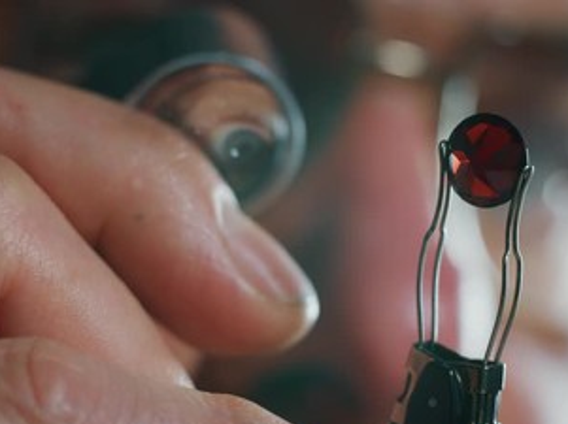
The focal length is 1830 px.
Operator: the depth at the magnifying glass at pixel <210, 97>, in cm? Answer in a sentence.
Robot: The distance from the camera to the magnifying glass at pixel <210, 97> comes out to 21.0 centimetres.
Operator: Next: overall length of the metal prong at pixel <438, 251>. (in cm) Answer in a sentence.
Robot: In the real world, the longest dimension of the metal prong at pixel <438, 251> is about 2.0 centimetres.
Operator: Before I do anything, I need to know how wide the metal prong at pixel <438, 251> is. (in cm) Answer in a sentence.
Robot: To grasp the metal prong at pixel <438, 251>, the gripper must open about 0.2 centimetres.
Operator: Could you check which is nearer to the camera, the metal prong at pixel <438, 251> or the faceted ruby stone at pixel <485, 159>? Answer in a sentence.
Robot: Between the metal prong at pixel <438, 251> and the faceted ruby stone at pixel <485, 159>, the one more in the foreground is the faceted ruby stone.
